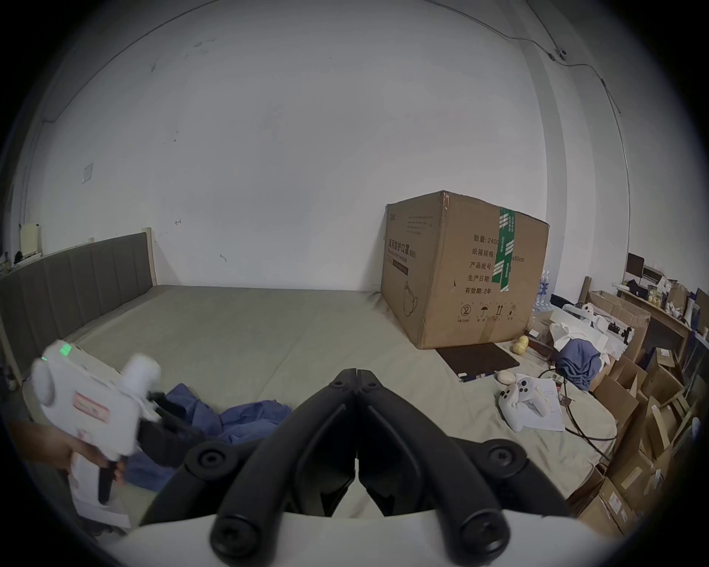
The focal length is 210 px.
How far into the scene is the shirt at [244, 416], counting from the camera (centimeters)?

32.0

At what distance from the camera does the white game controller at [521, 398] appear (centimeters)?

35.3

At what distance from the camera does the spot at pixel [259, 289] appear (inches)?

43.0

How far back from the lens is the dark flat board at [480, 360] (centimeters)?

57.7

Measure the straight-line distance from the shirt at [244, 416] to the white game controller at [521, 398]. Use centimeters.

62.0

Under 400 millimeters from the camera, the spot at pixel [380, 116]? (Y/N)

N

